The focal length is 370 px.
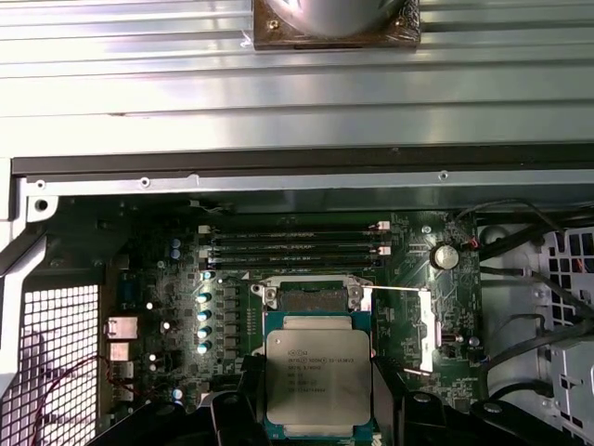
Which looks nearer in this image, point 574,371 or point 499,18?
point 574,371

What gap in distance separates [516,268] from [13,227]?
367 millimetres

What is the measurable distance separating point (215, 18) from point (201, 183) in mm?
252

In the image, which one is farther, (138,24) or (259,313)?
(138,24)

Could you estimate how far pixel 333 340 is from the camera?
151 millimetres

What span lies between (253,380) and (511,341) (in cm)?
28.1

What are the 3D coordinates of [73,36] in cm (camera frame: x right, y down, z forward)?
(-21.5, -18.4, 35.0)

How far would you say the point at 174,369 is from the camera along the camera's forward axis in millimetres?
306

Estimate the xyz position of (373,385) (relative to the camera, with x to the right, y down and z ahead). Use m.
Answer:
(0.030, 0.063, 0.145)

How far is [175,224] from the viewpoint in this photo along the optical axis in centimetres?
31.8

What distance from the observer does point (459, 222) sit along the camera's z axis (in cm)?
31.3

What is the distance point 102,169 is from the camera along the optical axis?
0.17 m

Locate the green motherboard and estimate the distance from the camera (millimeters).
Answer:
[159, 273], 315 millimeters

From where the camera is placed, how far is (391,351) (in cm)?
30.6

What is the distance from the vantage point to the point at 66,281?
0.24 m

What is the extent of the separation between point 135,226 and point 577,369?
33.9 centimetres

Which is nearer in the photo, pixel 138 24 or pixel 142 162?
pixel 142 162

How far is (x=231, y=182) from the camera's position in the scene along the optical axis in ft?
0.56
